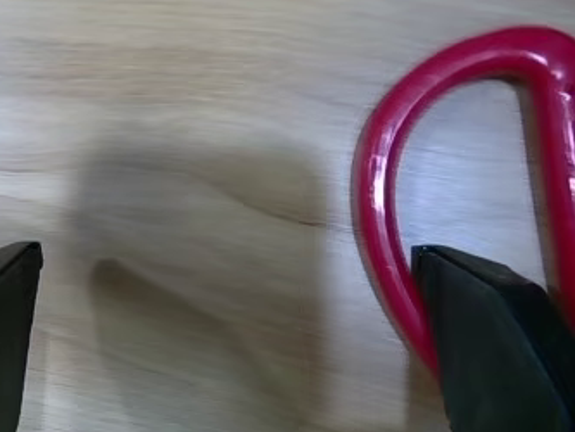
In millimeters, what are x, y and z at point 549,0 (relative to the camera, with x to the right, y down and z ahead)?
(46, -38, 130)

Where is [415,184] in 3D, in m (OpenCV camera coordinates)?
(0.024, -0.006, 0.135)

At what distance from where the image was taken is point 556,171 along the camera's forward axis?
0.130 meters

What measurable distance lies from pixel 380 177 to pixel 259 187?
0.87 inches

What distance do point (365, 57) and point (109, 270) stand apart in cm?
6.3

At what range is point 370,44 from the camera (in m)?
0.130

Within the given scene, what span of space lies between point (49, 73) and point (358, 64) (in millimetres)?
60

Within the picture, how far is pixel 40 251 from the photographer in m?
0.123

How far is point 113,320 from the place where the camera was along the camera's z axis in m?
0.128

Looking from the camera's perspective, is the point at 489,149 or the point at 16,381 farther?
the point at 489,149

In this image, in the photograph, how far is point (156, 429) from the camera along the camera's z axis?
5.00 inches

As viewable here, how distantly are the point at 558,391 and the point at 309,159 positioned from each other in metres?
0.060

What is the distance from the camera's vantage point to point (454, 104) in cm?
13.6

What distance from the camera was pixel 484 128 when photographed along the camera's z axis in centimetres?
13.5

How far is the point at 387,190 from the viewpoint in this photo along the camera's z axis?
13.0cm

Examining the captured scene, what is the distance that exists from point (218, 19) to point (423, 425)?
0.275 ft

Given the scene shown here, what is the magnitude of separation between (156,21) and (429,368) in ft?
0.274

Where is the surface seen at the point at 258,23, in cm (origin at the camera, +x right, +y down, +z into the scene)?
(-0.6, -3.6, 13.0)

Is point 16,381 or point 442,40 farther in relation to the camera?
point 442,40

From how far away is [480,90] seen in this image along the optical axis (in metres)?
0.136
